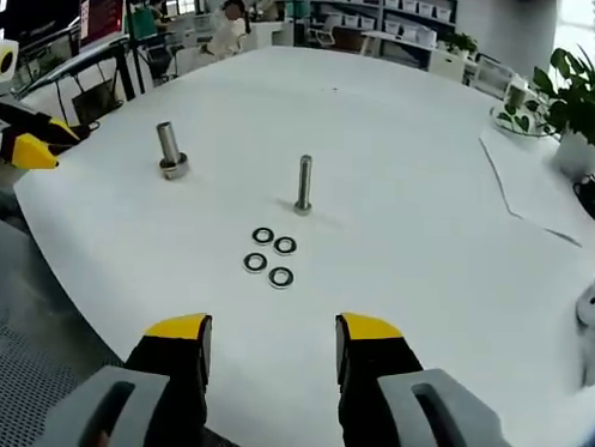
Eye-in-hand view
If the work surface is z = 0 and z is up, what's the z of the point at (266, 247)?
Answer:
0.0 cm
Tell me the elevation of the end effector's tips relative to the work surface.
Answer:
4.5 cm
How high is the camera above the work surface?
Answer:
17.4 cm
